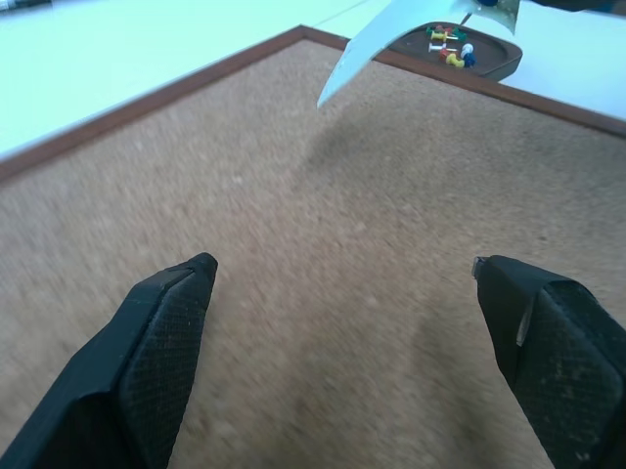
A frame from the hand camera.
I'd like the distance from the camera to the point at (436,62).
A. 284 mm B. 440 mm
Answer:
A
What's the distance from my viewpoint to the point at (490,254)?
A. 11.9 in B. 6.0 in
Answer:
B
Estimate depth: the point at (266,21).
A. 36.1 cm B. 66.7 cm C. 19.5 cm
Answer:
A
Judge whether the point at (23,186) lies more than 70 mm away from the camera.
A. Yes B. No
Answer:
A
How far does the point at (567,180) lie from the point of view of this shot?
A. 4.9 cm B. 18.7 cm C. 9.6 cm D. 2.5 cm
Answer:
B
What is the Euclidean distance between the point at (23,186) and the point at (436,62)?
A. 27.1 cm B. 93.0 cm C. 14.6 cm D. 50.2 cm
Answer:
A
